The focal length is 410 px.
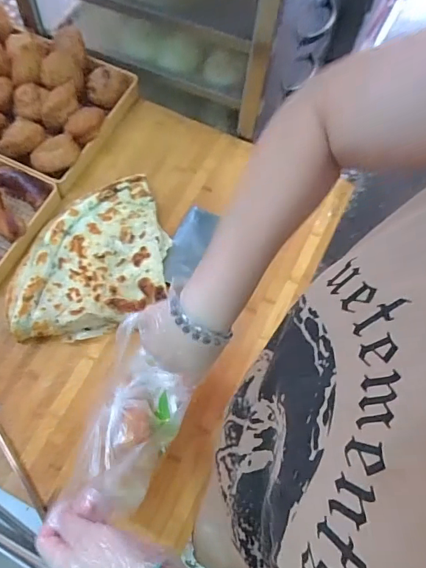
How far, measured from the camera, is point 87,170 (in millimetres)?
802

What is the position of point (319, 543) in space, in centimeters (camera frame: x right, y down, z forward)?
(5.5, 13.6, 20.3)

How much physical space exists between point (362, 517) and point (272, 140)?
11.92 inches

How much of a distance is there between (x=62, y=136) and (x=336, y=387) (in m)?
0.707

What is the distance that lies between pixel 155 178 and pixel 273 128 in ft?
1.585

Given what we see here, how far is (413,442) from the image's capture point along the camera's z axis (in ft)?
0.630

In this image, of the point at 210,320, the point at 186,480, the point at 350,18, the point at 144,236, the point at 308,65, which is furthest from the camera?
the point at 350,18

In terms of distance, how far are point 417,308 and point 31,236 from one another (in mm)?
643

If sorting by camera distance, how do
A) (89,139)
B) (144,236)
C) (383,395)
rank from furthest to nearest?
(89,139) → (144,236) → (383,395)

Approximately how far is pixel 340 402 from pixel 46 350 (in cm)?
53.8

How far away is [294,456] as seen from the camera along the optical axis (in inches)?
9.68

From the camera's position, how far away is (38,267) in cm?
67.6

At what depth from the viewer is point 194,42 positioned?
2.793 feet

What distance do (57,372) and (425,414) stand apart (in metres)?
0.568

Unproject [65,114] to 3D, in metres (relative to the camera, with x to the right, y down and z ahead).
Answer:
(-0.285, -0.311, 0.805)

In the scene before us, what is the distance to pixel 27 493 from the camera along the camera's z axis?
0.545m

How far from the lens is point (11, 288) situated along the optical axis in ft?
2.119

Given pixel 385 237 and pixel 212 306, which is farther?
pixel 212 306

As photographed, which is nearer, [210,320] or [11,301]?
[210,320]

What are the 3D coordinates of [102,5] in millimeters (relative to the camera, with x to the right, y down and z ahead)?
(-217, -511, 844)

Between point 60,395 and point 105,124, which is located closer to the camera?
point 60,395

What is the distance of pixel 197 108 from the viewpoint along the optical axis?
963mm

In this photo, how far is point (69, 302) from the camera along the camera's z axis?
0.645 metres
